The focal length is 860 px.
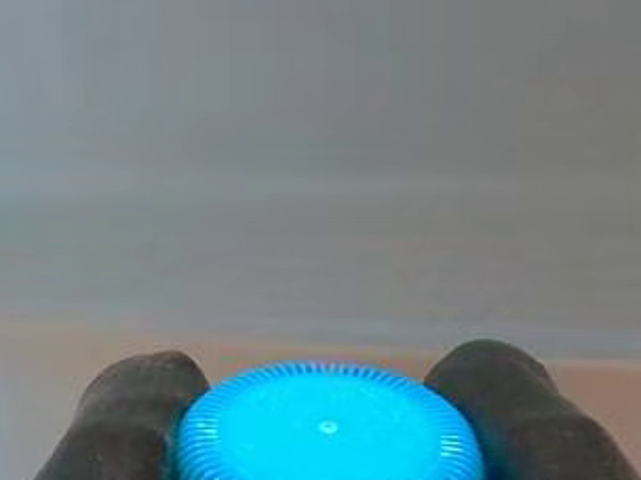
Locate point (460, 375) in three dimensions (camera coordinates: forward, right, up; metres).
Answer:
(0.090, 0.015, -0.014)

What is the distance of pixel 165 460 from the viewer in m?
0.07

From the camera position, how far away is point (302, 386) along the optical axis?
86mm

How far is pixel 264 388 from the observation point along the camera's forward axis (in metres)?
0.09

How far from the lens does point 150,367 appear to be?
3.43 inches

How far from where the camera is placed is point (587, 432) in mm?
75

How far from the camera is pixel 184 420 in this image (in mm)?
80

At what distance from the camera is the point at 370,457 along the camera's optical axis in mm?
74

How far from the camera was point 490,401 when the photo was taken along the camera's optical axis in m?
0.08

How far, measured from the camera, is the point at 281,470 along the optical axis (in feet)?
0.23
